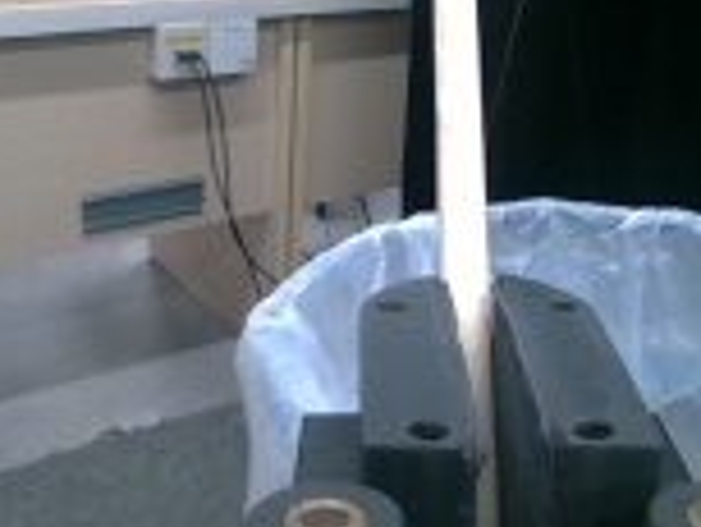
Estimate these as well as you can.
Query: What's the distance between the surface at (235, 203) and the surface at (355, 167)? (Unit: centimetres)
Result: 24 centimetres
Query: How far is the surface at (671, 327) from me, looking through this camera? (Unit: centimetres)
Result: 40 centimetres
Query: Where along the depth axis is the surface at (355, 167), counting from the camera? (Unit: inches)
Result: 72 inches
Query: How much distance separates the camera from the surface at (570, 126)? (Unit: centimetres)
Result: 154 centimetres
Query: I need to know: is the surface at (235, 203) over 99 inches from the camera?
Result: No
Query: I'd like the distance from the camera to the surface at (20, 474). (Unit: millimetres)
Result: 1591 millimetres
